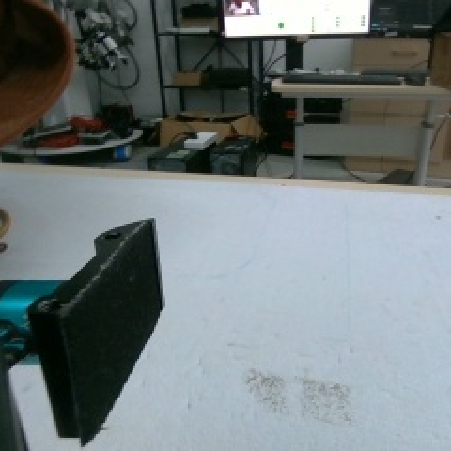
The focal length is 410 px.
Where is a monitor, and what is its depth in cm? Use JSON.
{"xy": [267, 19], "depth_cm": 167.4}
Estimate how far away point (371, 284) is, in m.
0.283
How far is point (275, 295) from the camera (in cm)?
27.0
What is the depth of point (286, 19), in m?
1.667
